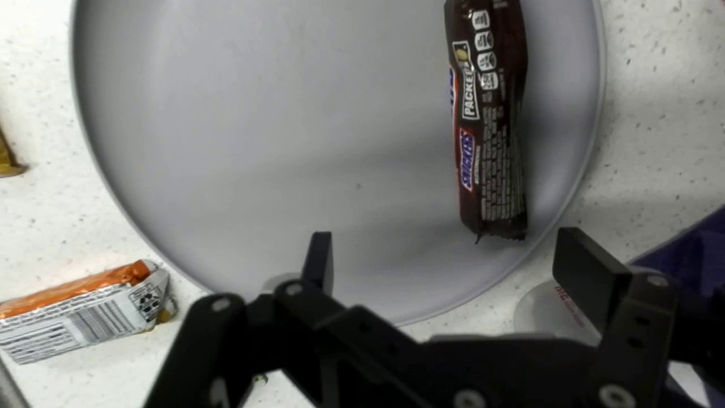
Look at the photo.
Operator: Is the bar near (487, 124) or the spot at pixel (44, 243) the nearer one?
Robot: The bar near (487, 124).
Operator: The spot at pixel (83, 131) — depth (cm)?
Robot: Roughly 22.1cm.
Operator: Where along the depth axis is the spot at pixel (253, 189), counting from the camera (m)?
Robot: Roughly 0.238m.
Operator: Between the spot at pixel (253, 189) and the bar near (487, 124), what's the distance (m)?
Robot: Roughly 0.132m.
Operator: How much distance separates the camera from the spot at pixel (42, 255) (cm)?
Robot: Roughly 26.4cm.
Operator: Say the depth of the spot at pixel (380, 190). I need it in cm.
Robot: Roughly 23.6cm.
